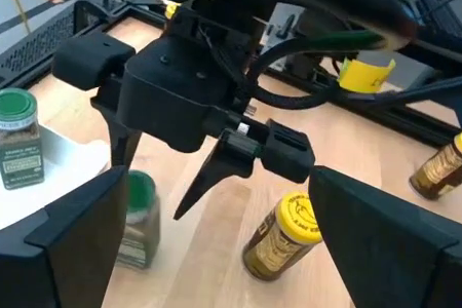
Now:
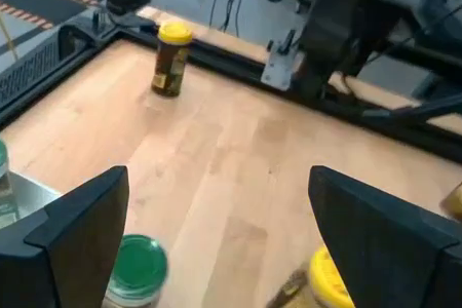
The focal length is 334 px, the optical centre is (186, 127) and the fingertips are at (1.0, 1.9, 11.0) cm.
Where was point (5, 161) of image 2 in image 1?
[35, 111]
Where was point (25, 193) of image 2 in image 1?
[48, 141]
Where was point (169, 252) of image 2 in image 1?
[165, 198]
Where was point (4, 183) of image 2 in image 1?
[33, 129]
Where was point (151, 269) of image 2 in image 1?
[144, 193]
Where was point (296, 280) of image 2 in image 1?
[268, 221]
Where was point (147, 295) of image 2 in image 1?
[143, 211]
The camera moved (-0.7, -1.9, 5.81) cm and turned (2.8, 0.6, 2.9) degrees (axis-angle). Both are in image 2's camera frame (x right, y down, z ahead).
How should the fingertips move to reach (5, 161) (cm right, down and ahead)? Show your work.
Match in image 1: (35, 111)
Lens distortion: small
Corrected for the turn = (35, 111) rotated by (-2.8, -0.6, -2.9) degrees = (31, 135)
Parallax in x = 31 − 5 = 26 px
Pixels from centre = 31 − 186 = -155 px
Depth = (focal length × move right − pixels from centre × move ahead) / parallax = (334 × (-0.7) − (-155) × 5.81) / 26 = (-233.8 − (-900.55)) / 26 = 666.75 / 26 = 25.6 cm
Right of the camera = (x − centre x) × depth / focal length = (5 − 186) × 25.6 / 334 = -13.9 cm
Down from the camera = (y − centre y) × depth / focal length = (161 − 127) × 25.6 / 334 = 2.6 cm
Offset = (right, down, depth) − fingertips = (-13.9, 2.6, 25.6) − (1.0, 1.9, 11.0) = (-14.9, 0.7, 14.6) cm
Between the fingers? no
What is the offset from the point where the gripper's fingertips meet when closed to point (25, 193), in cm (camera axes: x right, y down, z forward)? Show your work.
Match in image 1: (48, 141)
Lens distortion: small
Corrected for the turn = (48, 141) rotated by (-2.8, -0.6, -2.9) degrees = (45, 165)
Parallax in y = 165 − 193 = -28 px
Pixels from centre = 165 − 127 = 38 px
Depth = (focal length × move down − pixels from centre × move ahead) / parallax = (334 × (-1.9) − 38 × 5.81) / (-28) = (-634.6 − 220.78) / (-28) = -855.38 / (-28) = 30.5 cm
Right of the camera ≈ -14.9 cm
Down from the camera ≈ 6.1 cm
Offset = (right, down, depth) − fingertips = (-14.9, 6.1, 30.5) − (1.0, 1.9, 11.0) = (-15.9, 4.2, 19.5) cm
Between the fingers? no
